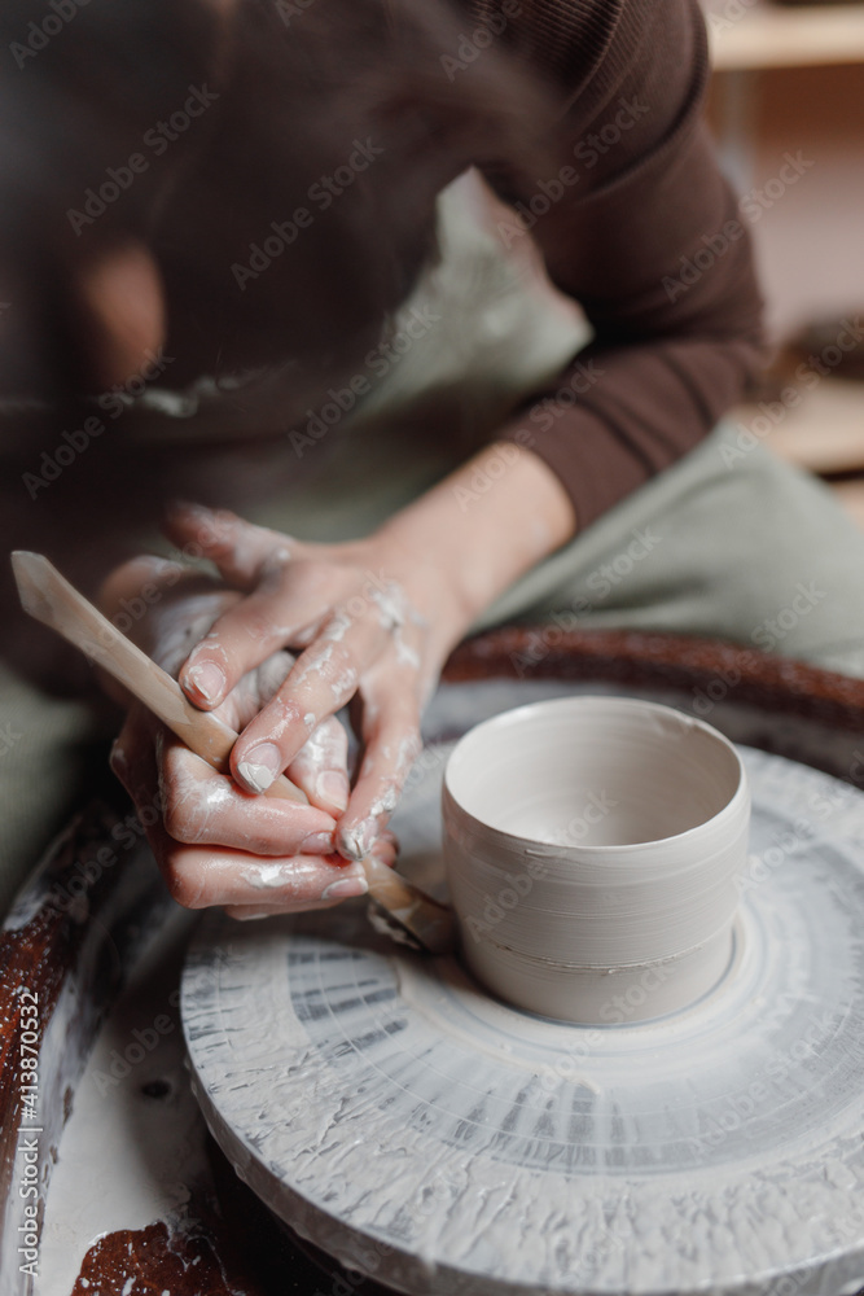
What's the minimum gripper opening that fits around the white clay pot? 9.4 cm wide.
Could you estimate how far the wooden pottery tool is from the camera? Looks like 41.7 cm.
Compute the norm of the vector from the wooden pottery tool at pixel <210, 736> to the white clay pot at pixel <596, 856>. They're about 12.2 cm apart.
